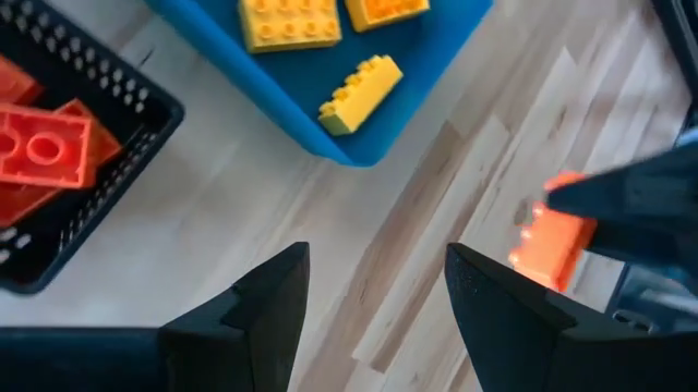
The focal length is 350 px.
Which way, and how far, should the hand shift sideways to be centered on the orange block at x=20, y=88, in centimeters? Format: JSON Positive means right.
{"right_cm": -17.5}
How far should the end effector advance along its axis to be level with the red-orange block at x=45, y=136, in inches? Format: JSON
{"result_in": 2.5}
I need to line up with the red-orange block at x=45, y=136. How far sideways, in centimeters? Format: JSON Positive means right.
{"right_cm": -15.0}
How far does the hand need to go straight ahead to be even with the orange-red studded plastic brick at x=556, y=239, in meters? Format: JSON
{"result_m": 0.092}
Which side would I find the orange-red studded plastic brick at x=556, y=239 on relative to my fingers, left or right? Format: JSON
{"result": "right"}
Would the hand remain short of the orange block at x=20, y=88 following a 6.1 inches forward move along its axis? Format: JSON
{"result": false}
